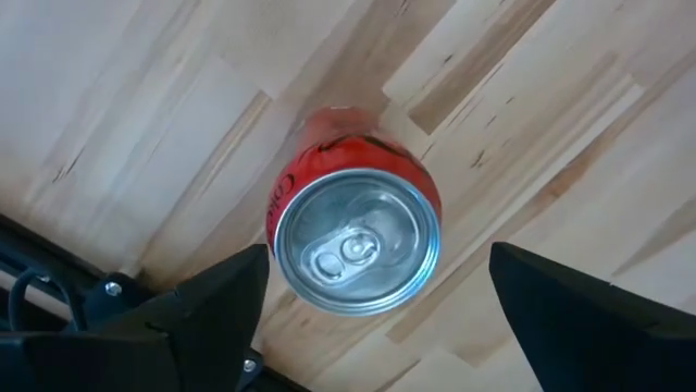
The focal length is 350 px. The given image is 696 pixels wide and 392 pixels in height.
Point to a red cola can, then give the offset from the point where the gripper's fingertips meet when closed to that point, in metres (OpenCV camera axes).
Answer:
(358, 240), offset (-0.008, -0.006, 0.005)

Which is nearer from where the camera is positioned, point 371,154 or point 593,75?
point 371,154

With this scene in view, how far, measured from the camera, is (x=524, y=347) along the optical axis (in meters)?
0.091

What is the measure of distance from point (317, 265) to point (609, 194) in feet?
0.801

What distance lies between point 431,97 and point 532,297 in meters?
0.162

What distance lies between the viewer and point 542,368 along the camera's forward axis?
0.084 m

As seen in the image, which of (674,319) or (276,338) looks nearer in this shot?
(674,319)

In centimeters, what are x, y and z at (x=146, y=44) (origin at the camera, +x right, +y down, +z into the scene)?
(-11.7, -8.9, 20.0)

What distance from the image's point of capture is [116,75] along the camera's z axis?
20.5cm

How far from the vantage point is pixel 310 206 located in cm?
11.0

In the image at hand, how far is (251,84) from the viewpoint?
21.2 cm

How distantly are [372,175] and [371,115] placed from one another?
4.84 inches

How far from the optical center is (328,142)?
12.1 cm

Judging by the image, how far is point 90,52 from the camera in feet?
0.655

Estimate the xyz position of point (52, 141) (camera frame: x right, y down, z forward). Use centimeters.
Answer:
(-18.4, -3.6, 21.6)

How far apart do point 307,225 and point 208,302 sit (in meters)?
0.045

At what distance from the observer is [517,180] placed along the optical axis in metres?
0.246

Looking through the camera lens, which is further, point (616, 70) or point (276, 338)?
point (276, 338)
